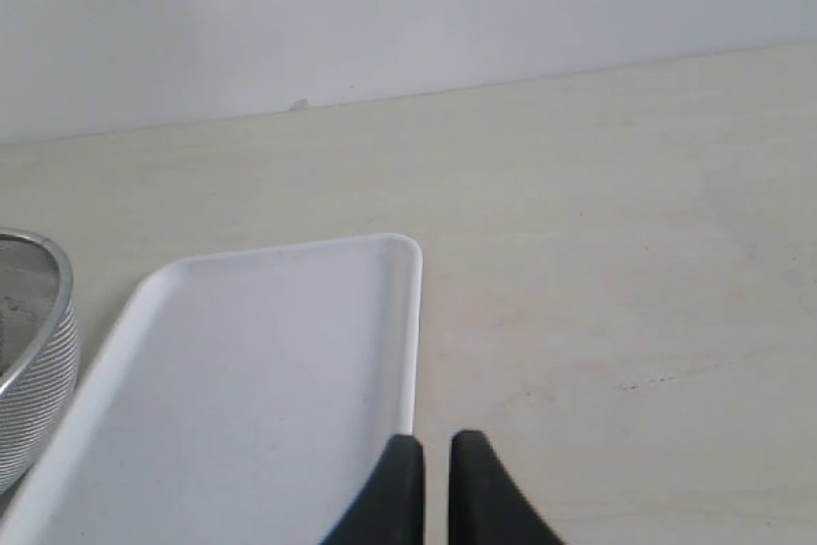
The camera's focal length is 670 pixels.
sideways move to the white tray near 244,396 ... left: 10.5cm
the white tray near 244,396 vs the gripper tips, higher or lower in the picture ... higher
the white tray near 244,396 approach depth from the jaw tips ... 23.9cm
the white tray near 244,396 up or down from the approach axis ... down
